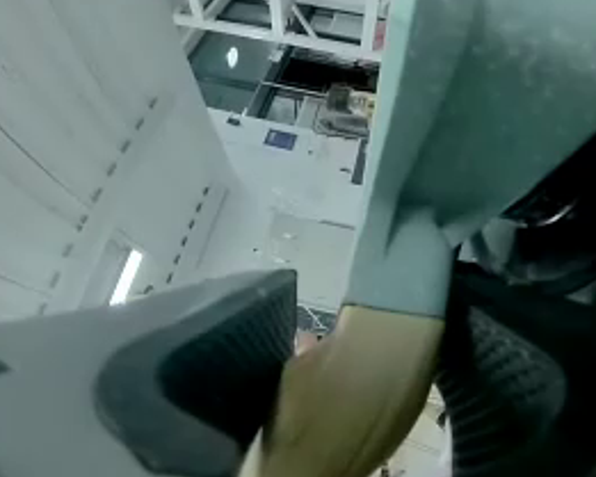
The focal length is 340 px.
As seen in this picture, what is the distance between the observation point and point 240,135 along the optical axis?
17.214ft

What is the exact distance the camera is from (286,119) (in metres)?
5.282

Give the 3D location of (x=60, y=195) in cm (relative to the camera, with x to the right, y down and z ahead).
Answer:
(-168.7, -19.6, 233.3)

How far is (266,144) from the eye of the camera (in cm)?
512.5

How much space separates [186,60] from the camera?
2.814 metres

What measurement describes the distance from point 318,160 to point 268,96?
62.78 inches

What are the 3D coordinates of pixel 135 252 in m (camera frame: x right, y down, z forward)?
(-1.311, 0.161, 2.881)

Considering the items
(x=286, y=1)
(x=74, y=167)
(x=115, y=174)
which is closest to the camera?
(x=286, y=1)

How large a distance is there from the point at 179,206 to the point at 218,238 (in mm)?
742

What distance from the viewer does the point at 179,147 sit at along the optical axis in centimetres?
372.4

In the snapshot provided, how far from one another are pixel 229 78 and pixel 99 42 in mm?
3725

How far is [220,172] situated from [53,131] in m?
2.708

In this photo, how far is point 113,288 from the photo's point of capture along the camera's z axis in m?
2.779

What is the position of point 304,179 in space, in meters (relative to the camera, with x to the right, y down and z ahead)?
(0.083, -0.798, 4.766)

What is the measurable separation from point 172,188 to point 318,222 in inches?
68.67

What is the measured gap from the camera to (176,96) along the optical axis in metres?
3.161

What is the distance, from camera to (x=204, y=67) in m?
5.618

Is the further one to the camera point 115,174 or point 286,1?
point 115,174

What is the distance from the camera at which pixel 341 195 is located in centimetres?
452.7

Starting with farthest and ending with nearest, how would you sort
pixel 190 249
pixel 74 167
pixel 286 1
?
pixel 190 249
pixel 74 167
pixel 286 1

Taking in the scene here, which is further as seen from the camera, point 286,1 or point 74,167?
point 74,167

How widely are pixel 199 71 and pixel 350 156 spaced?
10.436ft
